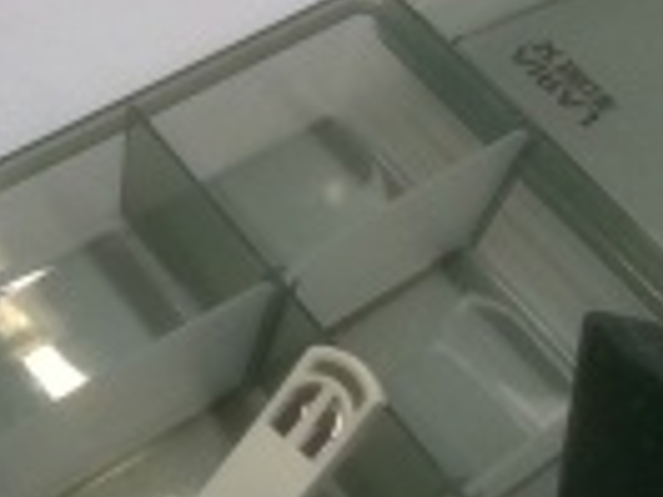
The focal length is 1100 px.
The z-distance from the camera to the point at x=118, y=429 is 19.5 centimetres.
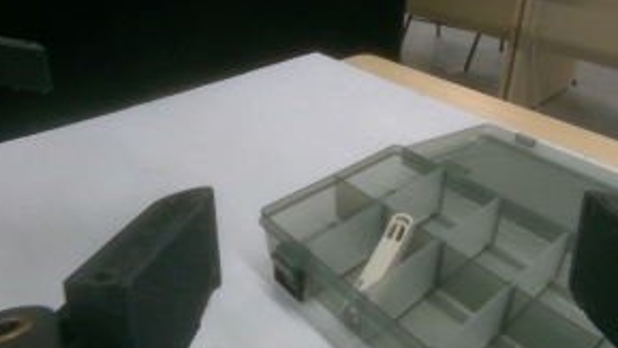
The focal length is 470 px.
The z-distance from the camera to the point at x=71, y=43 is 77.2 centimetres.
